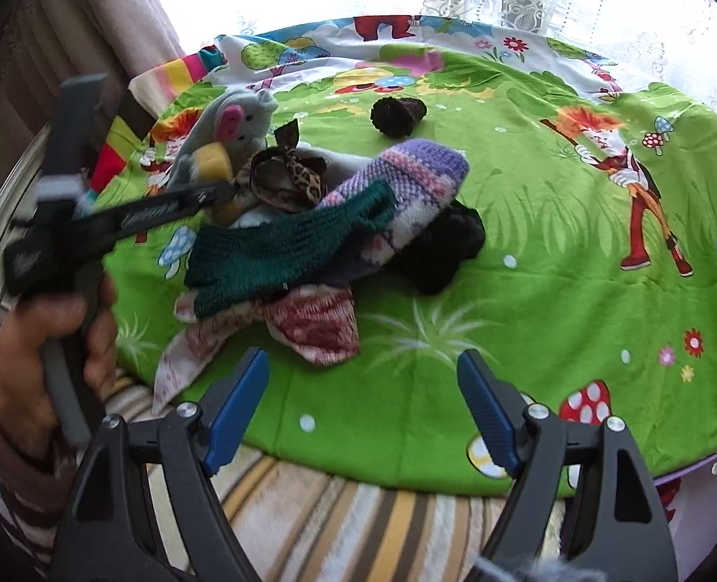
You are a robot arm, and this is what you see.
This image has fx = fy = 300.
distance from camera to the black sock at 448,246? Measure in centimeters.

Roughly 16.9 cm.

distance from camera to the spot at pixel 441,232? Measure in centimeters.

Roughly 17.1 cm.

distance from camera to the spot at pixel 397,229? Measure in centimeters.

Roughly 17.0 cm.

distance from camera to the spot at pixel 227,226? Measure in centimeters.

Roughly 22.5 cm.

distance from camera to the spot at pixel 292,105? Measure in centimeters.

Roughly 34.4 cm.

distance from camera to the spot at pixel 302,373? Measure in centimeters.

Roughly 18.7 cm.

